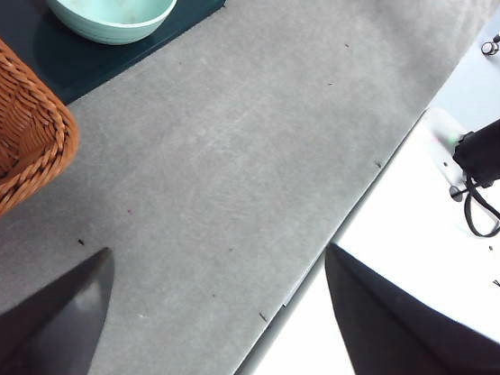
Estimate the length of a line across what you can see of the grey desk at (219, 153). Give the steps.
Actual span ≈ 25.0 cm
Edges: (121, 74), (327, 239)
Span in pixels = √((327 - 121)² + (239 - 74)²) = 264 px
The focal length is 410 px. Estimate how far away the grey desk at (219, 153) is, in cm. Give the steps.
Distance from the camera = focal length × actual span / span in pixels = 410 × 25.0 / 264 = 38.8 cm
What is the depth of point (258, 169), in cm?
39.5
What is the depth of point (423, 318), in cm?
8.0
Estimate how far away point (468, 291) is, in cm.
42.8
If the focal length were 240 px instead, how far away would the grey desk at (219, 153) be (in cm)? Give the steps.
Distance from the camera = focal length × actual span / span in pixels = 240 × 25.0 / 264 = 22.7 cm
